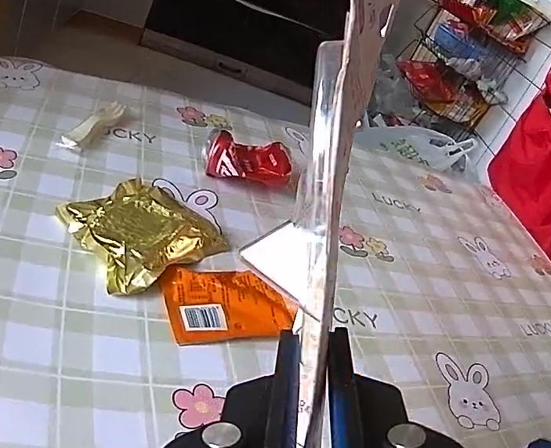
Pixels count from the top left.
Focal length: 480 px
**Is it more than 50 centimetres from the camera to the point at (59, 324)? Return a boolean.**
False

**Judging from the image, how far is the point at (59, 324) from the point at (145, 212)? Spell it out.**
Fourteen centimetres.

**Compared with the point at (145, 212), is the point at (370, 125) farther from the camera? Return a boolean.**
True

